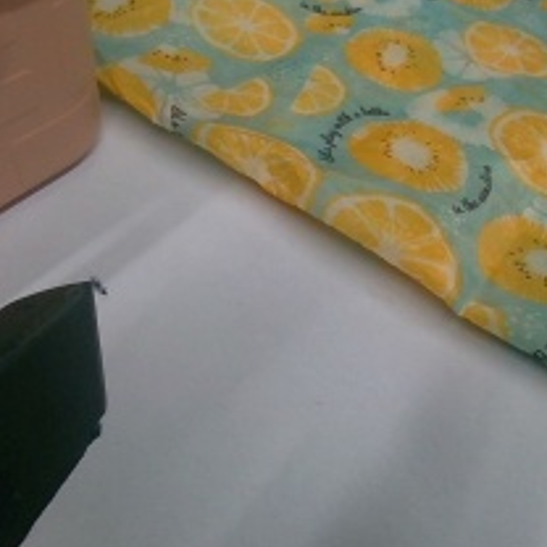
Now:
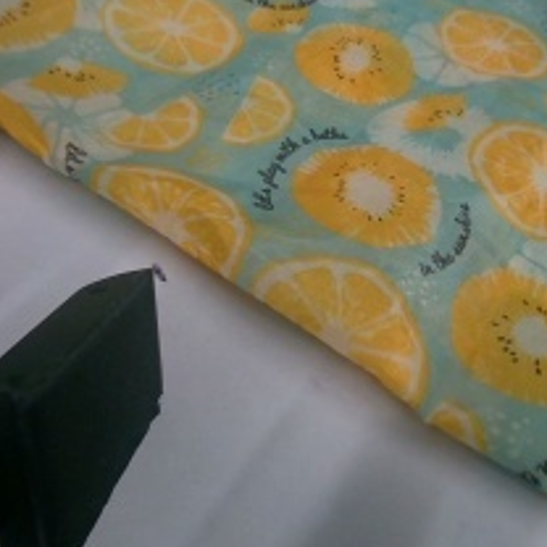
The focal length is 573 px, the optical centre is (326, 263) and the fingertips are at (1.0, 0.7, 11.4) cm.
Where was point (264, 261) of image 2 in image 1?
[332, 193]
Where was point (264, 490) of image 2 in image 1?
[332, 359]
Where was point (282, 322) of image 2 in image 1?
[346, 241]
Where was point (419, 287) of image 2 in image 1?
[452, 221]
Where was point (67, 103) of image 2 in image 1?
[169, 77]
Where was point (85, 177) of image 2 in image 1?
[187, 131]
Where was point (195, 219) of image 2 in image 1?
[277, 162]
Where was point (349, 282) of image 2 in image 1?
[399, 212]
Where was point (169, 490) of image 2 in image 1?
[259, 357]
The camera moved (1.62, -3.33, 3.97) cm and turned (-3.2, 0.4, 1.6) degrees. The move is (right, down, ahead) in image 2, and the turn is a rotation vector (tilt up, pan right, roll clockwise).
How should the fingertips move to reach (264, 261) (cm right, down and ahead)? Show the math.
Match in image 1: (332, 193)
Lens distortion: small
With the camera's turn undone = (332, 193) rotated by (3.2, -0.4, -1.6) degrees = (326, 160)
Shift in y = 160 - 261 = -101 px
Pixels from centre = 160 - 263 = -103 px
Depth = (focal length * move down - pixels from centre * move ahead) / shift = (573 * (-3.33) - (-103) * 3.97) / (-101) = (-1908.09 - (-408.91)) / (-101) = -1499.18 / (-101) = 14.8 cm
Right of the camera = (x - centre x) * depth / focal length = (264 - 326) * 14.8 / 573 = -1.6 cm
Down from the camera = (y - centre y) * depth / focal length = (261 - 263) * 14.8 / 573 = -0.1 cm
From the fingertips = (right, down, depth) - fingertips = (-1.6, -0.1, 14.8) - (1.0, 0.7, 11.4) = (-2.6, -0.8, 3.4) cm
Between the fingers? no
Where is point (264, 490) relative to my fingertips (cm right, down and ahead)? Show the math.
Match in image 1: (332, 359)
Lens distortion: small
With the camera's turn undone = (332, 359) rotated by (3.2, -0.4, -1.6) degrees = (330, 326)
Shift in y = 326 - 490 = -164 px
Pixels from centre = 326 - 263 = 63 px
Depth = (focal length * move down - pixels from centre * move ahead) / shift = (573 * (-3.33) - 63 * 3.97) / (-164) = (-1908.09 - 250.11) / (-164) = -2158.2 / (-164) = 13.2 cm
Right of the camera = (x - centre x) * depth / focal length = (264 - 326) * 13.2 / 573 = -1.4 cm
Down from the camera = (y - centre y) * depth / focal length = (490 - 263) * 13.2 / 573 = 5.2 cm
From the fingertips = (right, down, depth) - fingertips = (-1.4, 5.2, 13.2) - (1.0, 0.7, 11.4) = (-2.4, 4.5, 1.8) cm
Between the fingers? no
